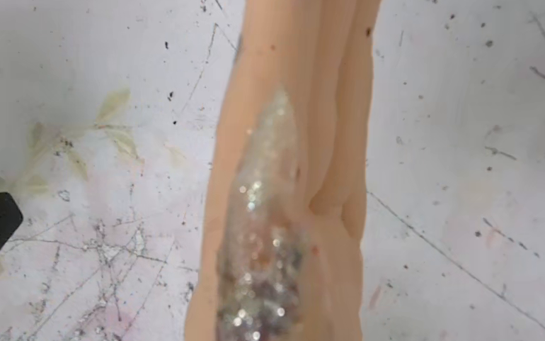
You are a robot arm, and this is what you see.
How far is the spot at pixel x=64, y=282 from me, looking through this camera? 12.1 inches
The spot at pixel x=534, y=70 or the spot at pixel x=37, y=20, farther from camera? the spot at pixel x=37, y=20
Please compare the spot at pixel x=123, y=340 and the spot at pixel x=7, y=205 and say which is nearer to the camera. the spot at pixel x=7, y=205
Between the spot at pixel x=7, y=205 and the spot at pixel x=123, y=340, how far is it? 4.4 inches
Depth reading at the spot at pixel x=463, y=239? 7.5 inches
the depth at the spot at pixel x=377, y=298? 8.2 inches
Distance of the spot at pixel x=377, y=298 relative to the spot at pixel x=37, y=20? 10.3 inches
